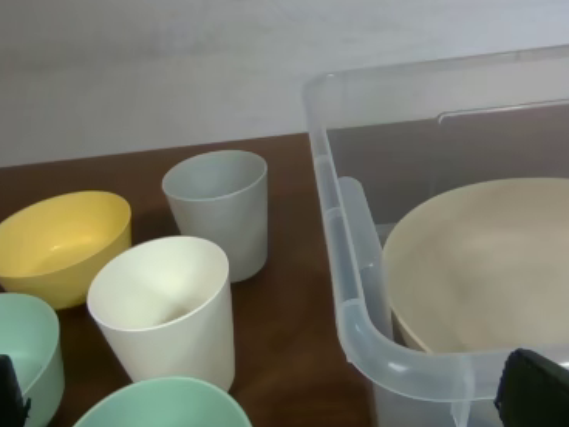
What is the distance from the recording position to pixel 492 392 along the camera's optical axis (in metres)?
0.15

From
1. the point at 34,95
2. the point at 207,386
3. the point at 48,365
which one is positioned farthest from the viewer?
the point at 34,95

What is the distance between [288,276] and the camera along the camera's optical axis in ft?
1.27

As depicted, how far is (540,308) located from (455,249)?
62 mm

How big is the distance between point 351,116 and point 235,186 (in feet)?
0.35

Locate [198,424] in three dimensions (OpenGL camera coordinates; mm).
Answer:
(-36, -88, -210)

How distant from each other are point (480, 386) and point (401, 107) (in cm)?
23.8

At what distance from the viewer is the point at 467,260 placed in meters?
0.34

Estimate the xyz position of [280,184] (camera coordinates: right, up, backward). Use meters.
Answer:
(-0.005, 0.029, -0.511)

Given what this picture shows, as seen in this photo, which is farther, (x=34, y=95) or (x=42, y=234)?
(x=34, y=95)

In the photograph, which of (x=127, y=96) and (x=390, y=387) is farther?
(x=127, y=96)

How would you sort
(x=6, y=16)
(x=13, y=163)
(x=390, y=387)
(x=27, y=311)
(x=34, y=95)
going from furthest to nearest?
(x=13, y=163) → (x=34, y=95) → (x=6, y=16) → (x=27, y=311) → (x=390, y=387)

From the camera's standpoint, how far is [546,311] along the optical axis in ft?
0.98

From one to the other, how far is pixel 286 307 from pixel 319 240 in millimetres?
82

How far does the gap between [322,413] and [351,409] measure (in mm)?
17

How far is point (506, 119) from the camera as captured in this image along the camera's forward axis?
359mm

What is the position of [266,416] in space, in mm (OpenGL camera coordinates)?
(-10, -114, -283)

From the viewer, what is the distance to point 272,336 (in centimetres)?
33.7

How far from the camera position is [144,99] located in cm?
59.6

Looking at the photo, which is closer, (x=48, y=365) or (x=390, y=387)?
(x=390, y=387)

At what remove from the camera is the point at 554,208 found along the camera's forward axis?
0.34m

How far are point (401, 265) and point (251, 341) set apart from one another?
11.0 centimetres

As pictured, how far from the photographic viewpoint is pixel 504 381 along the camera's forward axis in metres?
0.10
